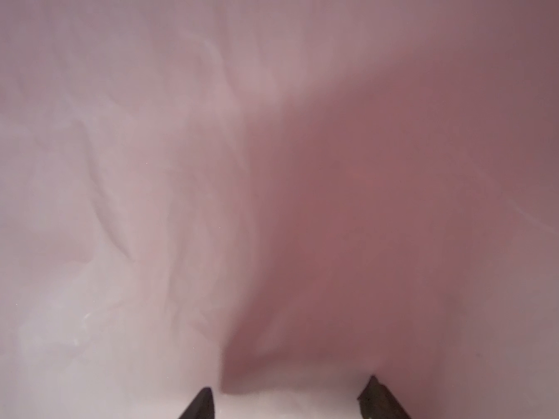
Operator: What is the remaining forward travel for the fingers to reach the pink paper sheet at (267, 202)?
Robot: 2.1 centimeters along the approach axis.
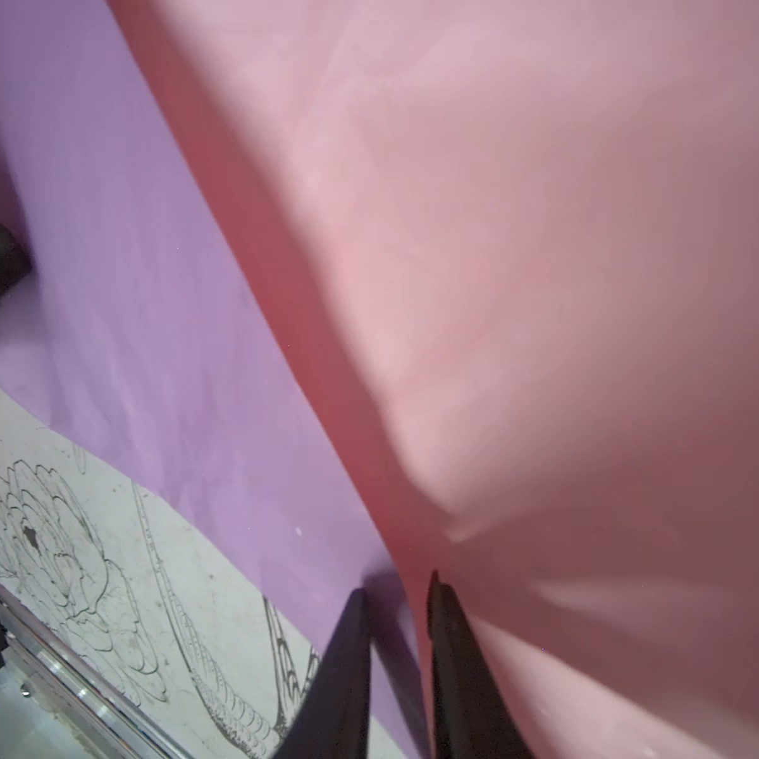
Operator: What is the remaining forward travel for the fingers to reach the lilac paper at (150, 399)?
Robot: 4.3 centimeters along the approach axis.
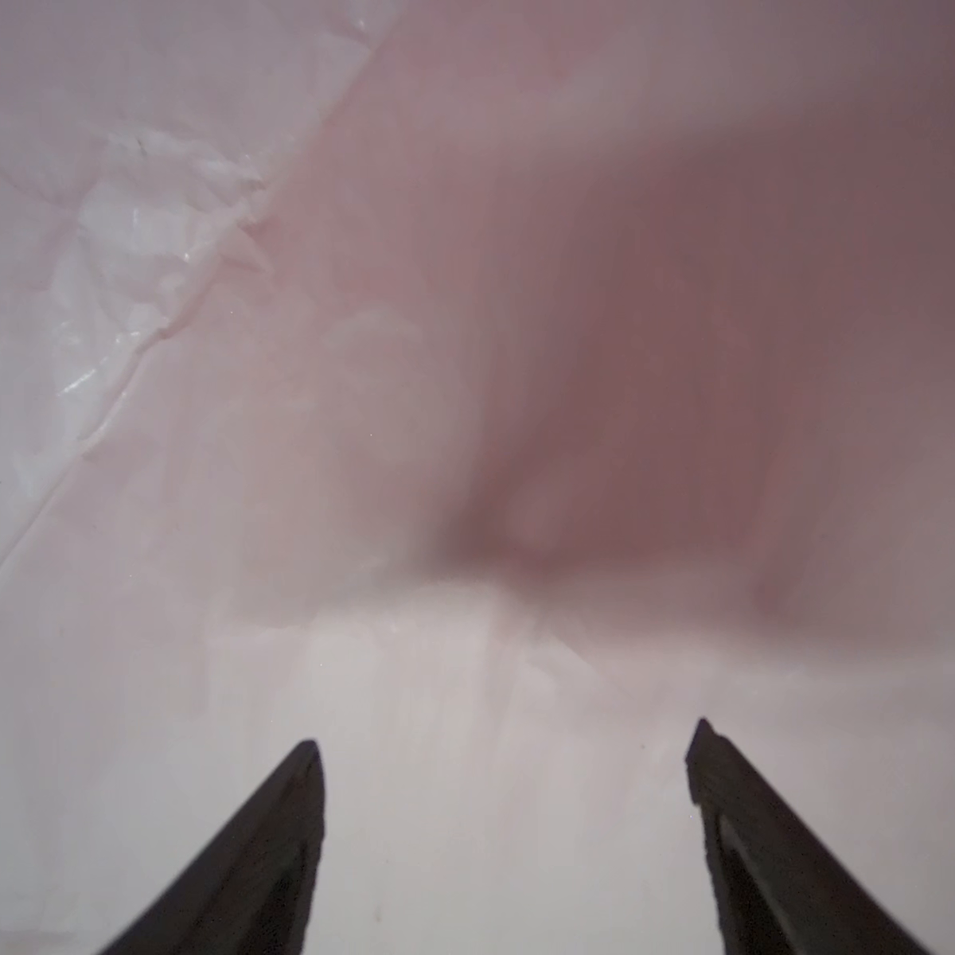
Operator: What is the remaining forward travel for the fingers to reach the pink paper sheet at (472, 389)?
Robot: 6.4 centimeters along the approach axis.
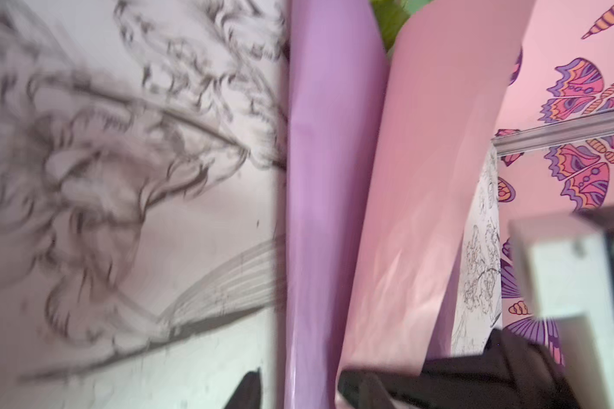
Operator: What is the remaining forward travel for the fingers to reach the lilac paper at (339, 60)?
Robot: 13.5 centimeters along the approach axis.
